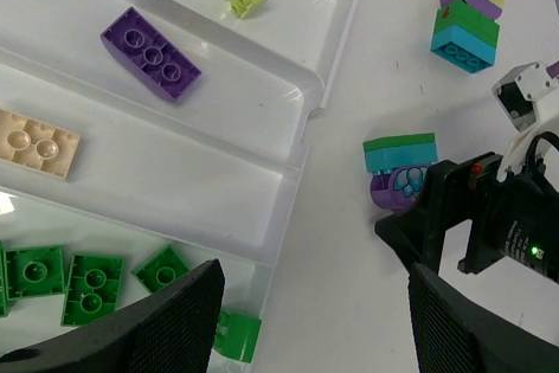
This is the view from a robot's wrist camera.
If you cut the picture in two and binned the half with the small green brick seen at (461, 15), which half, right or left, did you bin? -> right
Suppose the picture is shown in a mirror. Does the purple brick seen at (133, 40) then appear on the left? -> no
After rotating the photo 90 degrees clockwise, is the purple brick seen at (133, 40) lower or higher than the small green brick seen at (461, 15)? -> higher
